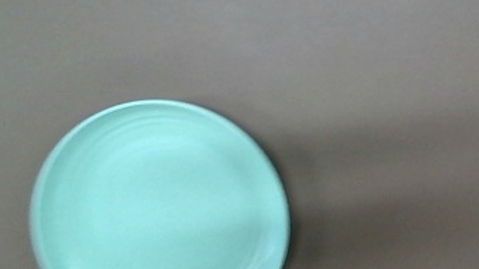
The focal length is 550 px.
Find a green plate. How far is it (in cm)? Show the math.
Location: (160, 220)
Opposite edges: (31, 223), (288, 223)
Apparent size = 288 - 31 = 257 px
Real size ≈ 19.9 cm
Distance = focal length * real size / apparent size = 550 * 19.9 / 257 = 42.6 cm
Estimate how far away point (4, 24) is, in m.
0.43
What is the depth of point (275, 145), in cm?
44.3
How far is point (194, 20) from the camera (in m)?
0.43
